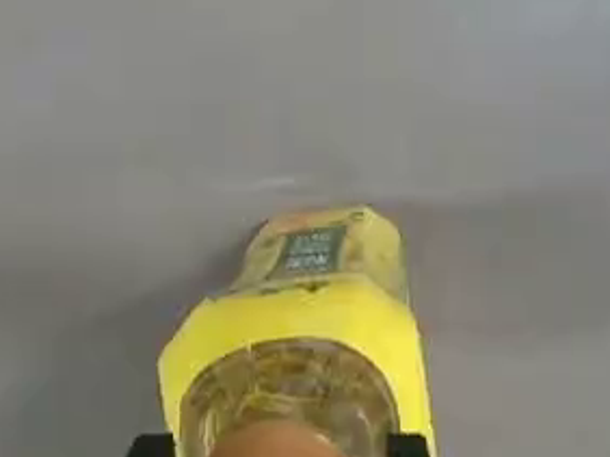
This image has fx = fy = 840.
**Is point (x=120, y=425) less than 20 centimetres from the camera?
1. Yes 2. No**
2.

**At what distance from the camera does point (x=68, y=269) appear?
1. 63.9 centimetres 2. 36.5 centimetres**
2.

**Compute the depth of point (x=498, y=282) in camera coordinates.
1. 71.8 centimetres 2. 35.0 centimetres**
2.

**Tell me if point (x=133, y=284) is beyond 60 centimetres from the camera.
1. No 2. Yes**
1.

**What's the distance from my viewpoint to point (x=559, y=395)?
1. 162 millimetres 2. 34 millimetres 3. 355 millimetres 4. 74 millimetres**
3.

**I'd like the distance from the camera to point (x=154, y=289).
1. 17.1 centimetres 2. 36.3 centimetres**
2.

